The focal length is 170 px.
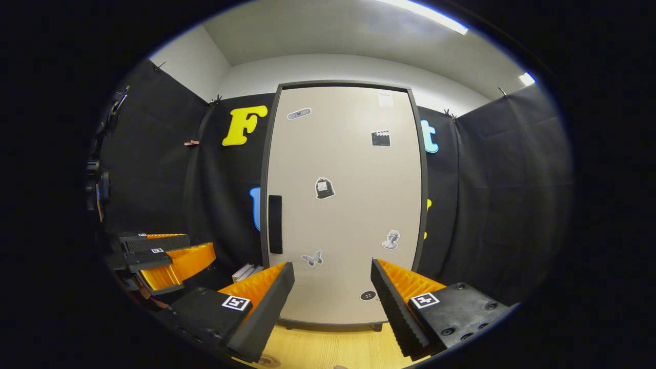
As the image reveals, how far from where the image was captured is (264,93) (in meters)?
0.908

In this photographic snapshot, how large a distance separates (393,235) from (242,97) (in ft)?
4.176

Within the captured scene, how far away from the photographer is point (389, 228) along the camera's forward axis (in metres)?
0.307

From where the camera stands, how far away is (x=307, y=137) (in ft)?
1.129

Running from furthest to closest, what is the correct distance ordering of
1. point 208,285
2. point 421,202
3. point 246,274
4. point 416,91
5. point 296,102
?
point 416,91 > point 208,285 > point 246,274 > point 296,102 > point 421,202

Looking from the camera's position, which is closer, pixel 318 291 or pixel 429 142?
pixel 318 291

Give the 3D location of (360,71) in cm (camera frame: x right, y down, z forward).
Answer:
(24.2, -102.9, 95.1)

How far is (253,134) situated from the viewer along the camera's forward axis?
85.6 cm

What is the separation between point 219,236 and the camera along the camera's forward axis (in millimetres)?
794

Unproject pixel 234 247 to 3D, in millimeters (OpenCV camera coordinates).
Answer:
(-559, 396, 796)

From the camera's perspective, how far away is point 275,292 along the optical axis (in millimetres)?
91

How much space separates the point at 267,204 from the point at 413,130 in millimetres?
378

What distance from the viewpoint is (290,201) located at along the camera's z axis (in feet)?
1.097

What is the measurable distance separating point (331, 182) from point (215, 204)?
84.3 centimetres

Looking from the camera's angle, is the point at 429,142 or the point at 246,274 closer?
the point at 246,274

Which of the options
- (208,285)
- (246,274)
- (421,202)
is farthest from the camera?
(208,285)

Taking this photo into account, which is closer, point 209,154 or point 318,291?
point 318,291

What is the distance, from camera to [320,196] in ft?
1.078

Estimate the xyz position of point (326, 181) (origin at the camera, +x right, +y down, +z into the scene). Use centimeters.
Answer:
(-0.6, -1.7, 33.0)

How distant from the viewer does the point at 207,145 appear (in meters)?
0.833

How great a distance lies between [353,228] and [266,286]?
24.3cm

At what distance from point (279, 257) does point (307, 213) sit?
132mm

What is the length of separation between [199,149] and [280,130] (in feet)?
2.936
